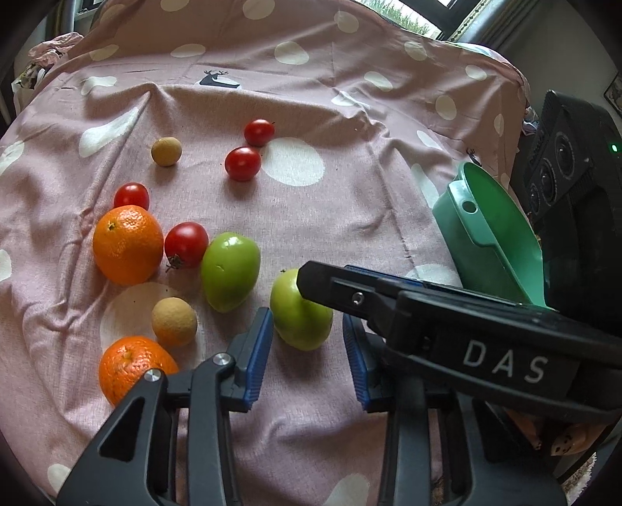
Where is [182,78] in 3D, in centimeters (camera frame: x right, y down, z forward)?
(-18.2, -24.7, 22.7)

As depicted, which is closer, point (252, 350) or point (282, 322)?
point (252, 350)

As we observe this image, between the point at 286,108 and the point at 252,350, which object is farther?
the point at 286,108

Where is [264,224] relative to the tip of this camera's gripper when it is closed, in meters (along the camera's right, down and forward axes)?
(-0.035, -0.057, 0.042)

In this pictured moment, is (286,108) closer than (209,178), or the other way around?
(209,178)

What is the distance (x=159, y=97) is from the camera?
159 millimetres

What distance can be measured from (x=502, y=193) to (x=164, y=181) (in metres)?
0.39

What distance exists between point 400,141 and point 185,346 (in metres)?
0.30

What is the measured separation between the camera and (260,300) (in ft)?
0.47

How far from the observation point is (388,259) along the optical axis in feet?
0.62

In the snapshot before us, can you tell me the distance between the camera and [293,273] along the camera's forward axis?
13.0cm

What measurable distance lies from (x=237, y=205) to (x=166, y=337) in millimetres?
109

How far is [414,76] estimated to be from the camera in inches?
16.67

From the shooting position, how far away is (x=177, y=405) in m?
0.06

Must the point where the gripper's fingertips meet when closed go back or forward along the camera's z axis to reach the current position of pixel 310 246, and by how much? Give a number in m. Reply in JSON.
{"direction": "forward", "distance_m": 0.047}

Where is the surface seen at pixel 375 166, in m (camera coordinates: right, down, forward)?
(0.063, -0.088, 0.221)

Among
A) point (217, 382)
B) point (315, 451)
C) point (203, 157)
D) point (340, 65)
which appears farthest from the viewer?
point (340, 65)

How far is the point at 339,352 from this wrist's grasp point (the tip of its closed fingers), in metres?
0.03

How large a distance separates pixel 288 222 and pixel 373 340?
119 mm

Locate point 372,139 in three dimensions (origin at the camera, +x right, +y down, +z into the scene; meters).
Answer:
(0.071, -0.135, 0.252)

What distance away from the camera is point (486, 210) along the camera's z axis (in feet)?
0.89

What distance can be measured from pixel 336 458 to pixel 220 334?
0.10 m

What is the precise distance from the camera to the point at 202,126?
7.46 inches

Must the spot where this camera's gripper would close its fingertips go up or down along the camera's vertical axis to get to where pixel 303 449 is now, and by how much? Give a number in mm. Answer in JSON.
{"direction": "down", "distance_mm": 56}

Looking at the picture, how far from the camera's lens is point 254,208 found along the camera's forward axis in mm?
176

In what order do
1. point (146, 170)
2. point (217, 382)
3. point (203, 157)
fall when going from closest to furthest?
point (217, 382), point (146, 170), point (203, 157)

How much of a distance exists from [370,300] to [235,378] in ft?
0.17
